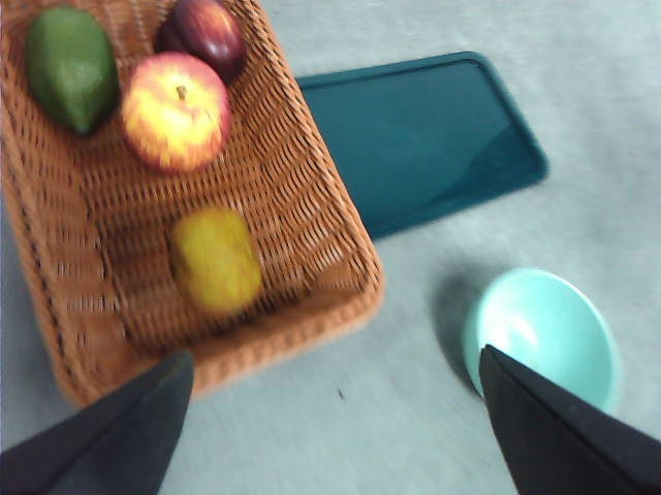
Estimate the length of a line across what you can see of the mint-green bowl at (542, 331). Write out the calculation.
True size ≈ 12.0 cm
Opposite edges: (463, 326), (616, 347)
Apparent size = sqrt((616 - 463)^2 + (347 - 326)^2) = 154 px
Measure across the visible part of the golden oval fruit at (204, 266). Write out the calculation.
True size ≈ 5.4 cm
Opposite edges: (173, 277), (256, 249)
Apparent size = sqrt((256 - 173)^2 + (277 - 249)^2) = 88 px
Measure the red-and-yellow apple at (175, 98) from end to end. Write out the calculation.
True size ≈ 7.5 cm
Opposite edges: (175, 54), (175, 170)
Apparent size = 170 - 54 = 116 px
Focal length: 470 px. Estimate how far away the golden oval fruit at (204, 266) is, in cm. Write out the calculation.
Depth = focal length * true size / apparent size = 470 * 5.4 / 88 = 28.8 cm
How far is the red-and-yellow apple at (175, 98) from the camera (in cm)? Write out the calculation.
Depth = focal length * true size / apparent size = 470 * 7.5 / 116 = 30.4 cm
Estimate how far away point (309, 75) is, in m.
0.434
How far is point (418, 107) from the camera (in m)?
0.461
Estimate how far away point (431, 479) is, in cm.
34.0
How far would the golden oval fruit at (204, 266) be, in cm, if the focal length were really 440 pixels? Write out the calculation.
Depth = focal length * true size / apparent size = 440 * 5.4 / 88 = 27.0 cm
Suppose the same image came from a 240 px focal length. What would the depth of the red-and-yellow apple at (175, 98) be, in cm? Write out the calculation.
Depth = focal length * true size / apparent size = 240 * 7.5 / 116 = 15.5 cm
